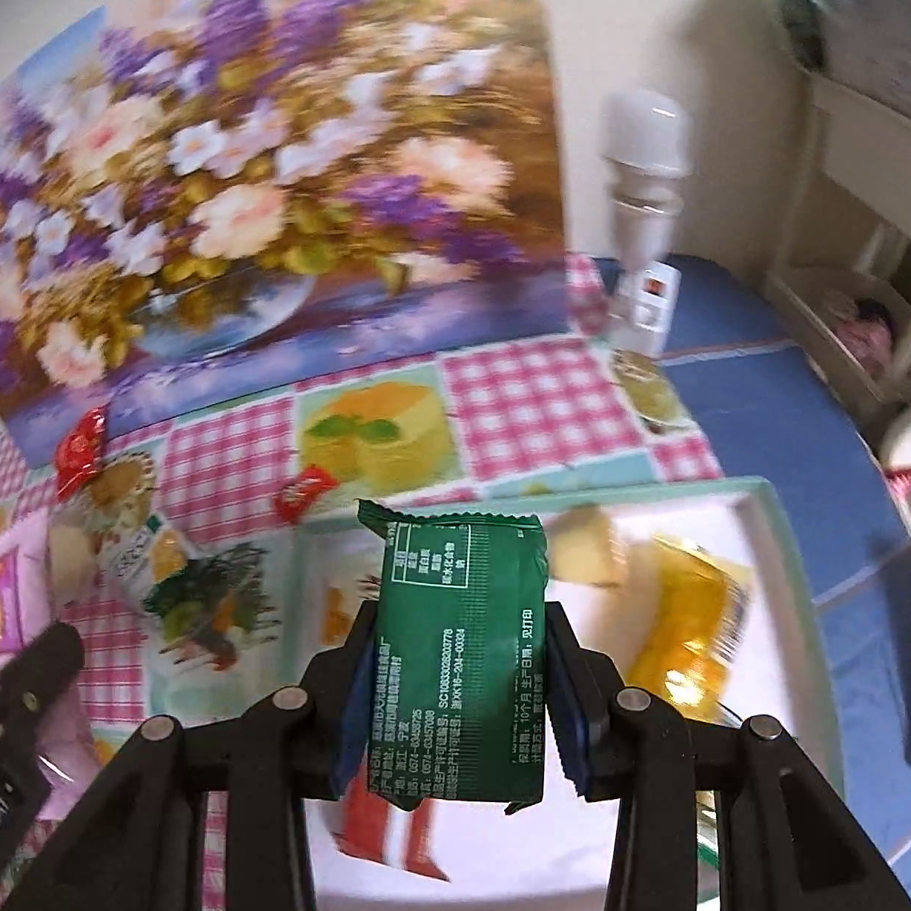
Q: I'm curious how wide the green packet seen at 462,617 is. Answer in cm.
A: 3.8
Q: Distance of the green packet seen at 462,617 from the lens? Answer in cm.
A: 10.4
